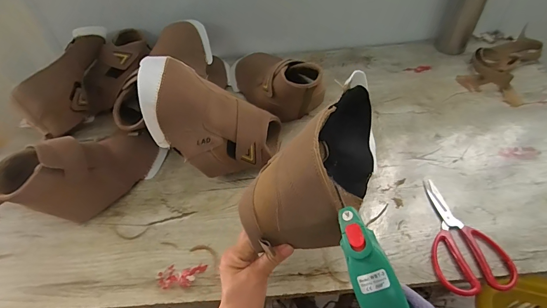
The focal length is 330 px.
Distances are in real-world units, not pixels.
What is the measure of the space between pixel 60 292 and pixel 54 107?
33.9cm

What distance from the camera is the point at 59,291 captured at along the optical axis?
1.588 ft

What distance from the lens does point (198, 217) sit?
1.842 feet

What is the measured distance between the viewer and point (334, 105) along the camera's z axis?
0.366 metres

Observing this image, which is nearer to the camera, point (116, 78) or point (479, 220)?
point (479, 220)

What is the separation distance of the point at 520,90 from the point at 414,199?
41.5 centimetres

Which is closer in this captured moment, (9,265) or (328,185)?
(328,185)

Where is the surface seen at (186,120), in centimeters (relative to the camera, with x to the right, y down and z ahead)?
(-13.9, -5.3, 52.4)

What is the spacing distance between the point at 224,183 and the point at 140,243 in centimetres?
16.9

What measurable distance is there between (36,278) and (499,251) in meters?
0.688

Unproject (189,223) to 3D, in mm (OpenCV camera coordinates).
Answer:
(-141, 118, 553)

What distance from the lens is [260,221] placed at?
0.354 meters

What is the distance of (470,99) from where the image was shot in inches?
28.54

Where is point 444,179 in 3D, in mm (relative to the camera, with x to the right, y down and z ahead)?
(307, 45, 588)

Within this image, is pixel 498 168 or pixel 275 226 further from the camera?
pixel 498 168

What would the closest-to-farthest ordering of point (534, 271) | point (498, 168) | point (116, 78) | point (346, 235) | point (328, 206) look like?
point (346, 235) < point (328, 206) < point (534, 271) < point (498, 168) < point (116, 78)

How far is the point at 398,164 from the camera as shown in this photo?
24.08 inches

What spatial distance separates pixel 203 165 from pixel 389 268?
0.349 metres

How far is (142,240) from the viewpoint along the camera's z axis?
536mm

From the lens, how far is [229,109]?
0.557 metres

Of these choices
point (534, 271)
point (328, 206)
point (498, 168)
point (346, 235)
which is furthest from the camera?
point (498, 168)

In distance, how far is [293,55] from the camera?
877 mm

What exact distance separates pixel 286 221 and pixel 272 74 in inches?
14.90
